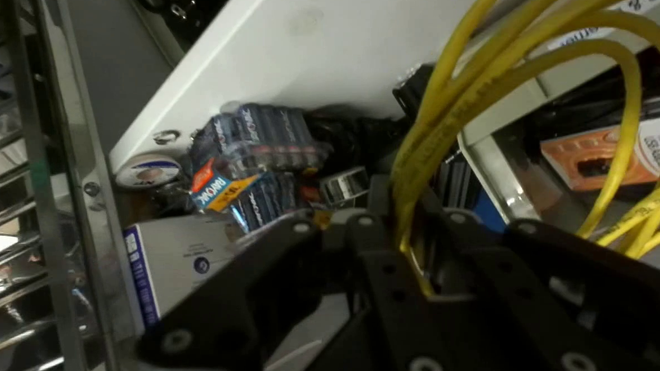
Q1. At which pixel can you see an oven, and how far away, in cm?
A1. I can't tell, because I don't see any oven.

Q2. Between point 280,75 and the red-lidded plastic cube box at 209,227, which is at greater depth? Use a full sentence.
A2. The camera can't see the red-lidded plastic cube box from here.

